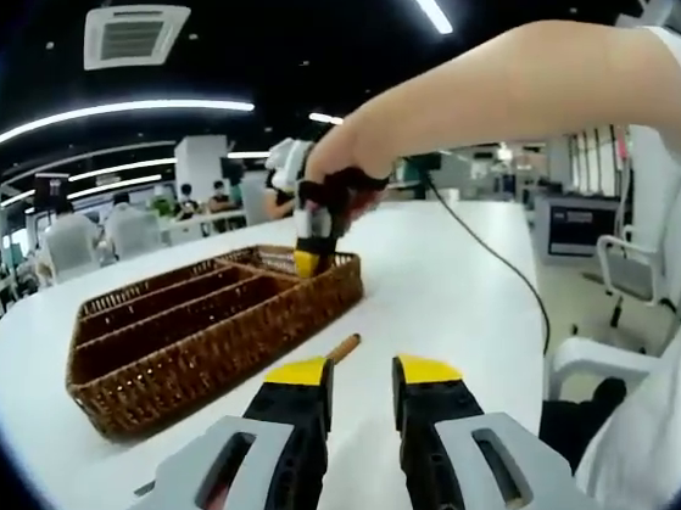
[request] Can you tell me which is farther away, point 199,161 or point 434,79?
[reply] point 199,161
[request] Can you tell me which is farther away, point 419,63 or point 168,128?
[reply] point 168,128
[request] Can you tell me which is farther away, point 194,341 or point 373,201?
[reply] point 373,201
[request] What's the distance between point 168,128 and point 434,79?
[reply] 456.5 centimeters
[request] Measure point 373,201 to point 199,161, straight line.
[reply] 412.9 centimeters
